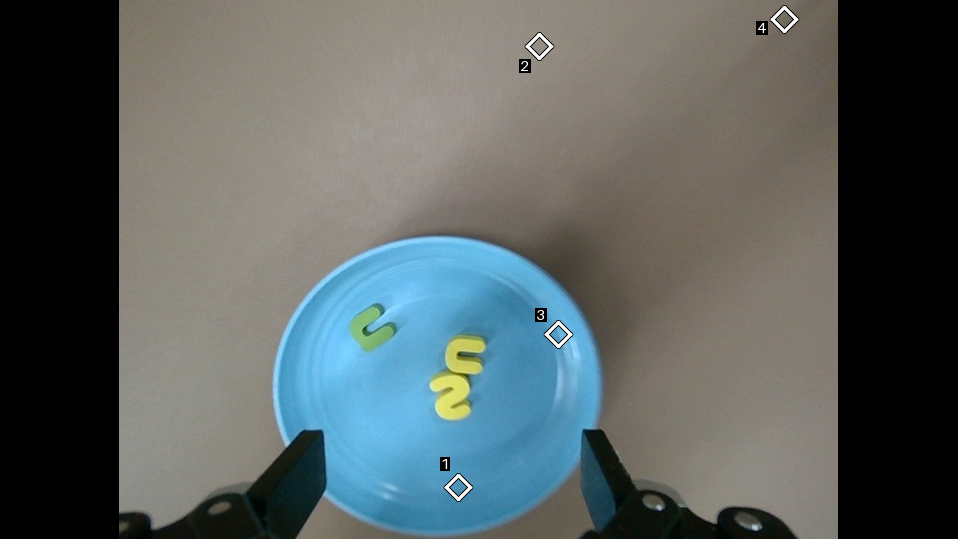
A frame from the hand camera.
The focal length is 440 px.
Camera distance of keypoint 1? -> 292 millimeters
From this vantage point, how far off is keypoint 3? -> 270 millimeters
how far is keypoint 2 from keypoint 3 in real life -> 171 millimeters
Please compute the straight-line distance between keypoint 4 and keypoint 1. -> 356 millimeters
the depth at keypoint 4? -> 257 millimeters
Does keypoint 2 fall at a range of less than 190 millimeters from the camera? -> No
